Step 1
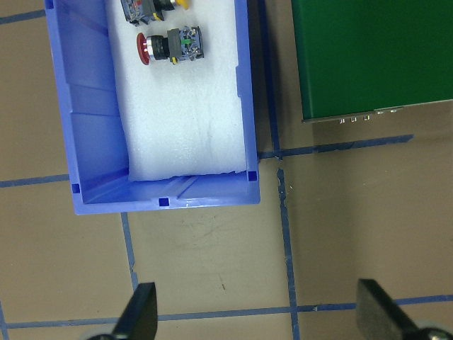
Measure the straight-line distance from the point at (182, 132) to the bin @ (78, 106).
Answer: Approximately 13.2 cm.
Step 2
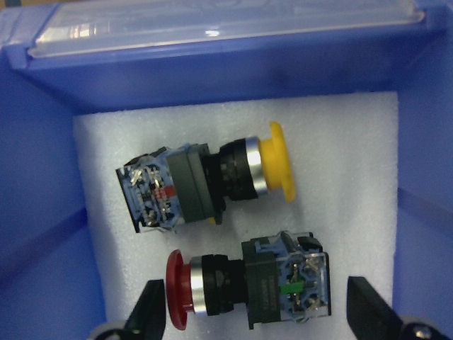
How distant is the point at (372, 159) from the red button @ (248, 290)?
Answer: 9.5 cm or so.
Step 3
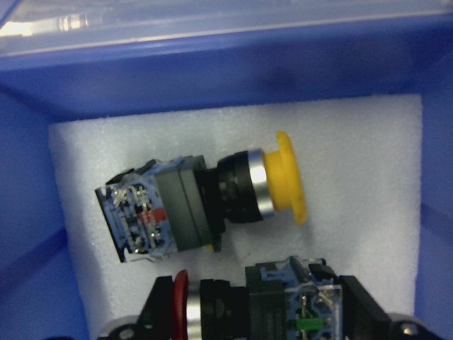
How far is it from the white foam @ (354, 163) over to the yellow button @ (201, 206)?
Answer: ~7.7 cm
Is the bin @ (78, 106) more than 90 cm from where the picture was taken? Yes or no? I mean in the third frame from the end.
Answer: no
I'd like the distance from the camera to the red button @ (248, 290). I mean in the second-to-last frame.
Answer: It's about 15.8 cm away.
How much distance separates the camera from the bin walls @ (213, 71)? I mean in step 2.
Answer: It's roughly 14.8 cm from the lens.
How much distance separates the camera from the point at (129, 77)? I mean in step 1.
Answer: Somewhere near 43.8 cm.
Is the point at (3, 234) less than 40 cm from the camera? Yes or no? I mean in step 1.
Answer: no
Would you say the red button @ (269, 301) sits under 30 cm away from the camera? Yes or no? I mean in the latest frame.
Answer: yes
